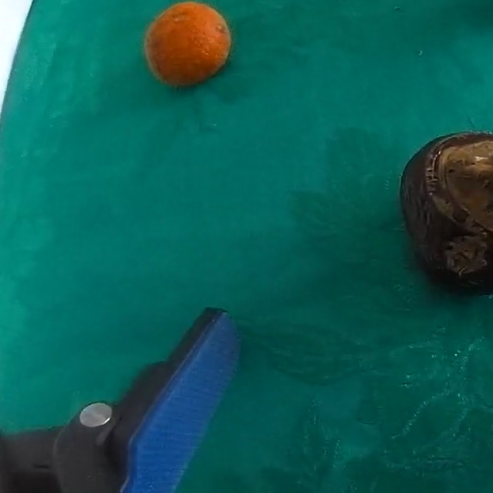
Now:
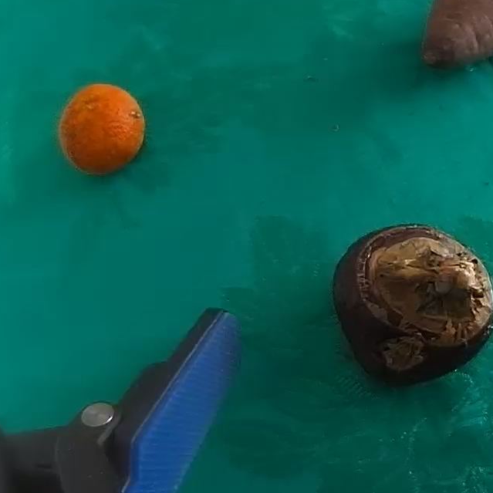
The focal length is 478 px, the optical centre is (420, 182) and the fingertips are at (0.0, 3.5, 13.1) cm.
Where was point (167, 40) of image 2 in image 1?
out of view
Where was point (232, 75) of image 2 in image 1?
[322, 3]
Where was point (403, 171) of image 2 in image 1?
[484, 94]
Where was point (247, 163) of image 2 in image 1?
[330, 79]
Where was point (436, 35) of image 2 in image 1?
out of view
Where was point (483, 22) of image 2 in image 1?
out of view
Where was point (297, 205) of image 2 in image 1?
[377, 119]
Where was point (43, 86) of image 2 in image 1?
[135, 13]
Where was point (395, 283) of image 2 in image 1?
[464, 178]
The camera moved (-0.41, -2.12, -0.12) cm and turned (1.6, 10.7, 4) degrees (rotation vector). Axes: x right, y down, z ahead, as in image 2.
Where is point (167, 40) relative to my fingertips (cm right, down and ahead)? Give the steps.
In image 1: out of view, so can't triangulate
Depth ≈ 18.2 cm
Right of the camera ≈ -11.1 cm
Down from the camera ≈ -6.2 cm
Offset = (right, down, depth) - fingertips = (-11.1, -6.2, 18.2) - (0.0, 3.5, 13.1) = (-11.1, -9.7, 5.1) cm
Would closing now pinch that exact spot? no
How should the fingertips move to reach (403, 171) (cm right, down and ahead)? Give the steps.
In image 1: (484, 94)
Lens distortion: small
Without the rotation = (484, 94) rotated by (-1.6, -10.7, -4) degrees = (389, 107)
Disparity in y = 107 - 171 = -64 px
Pixels from centre = 107 - 182 = -75 px
Depth = (focal length * move down - pixels from centre * move ahead) / disparity = (478 * (-2.12) - (-75) * (-0.12)) / (-64) = (-1013.36 - 9) / (-64) = -1022.36 / (-64) = 16.0 cm
Right of the camera = (x - centre x) * depth / focal length = (403 - 420) * 16.0 / 478 = -0.6 cm
Down from the camera = (y - centre y) * depth / focal length = (171 - 182) * 16.0 / 478 = -0.4 cm
Offset = (right, down, depth) - fingertips = (-0.6, -0.4, 16.0) - (0.0, 3.5, 13.1) = (-0.6, -3.9, 2.9) cm
Would closing now pinch that exact spot? no
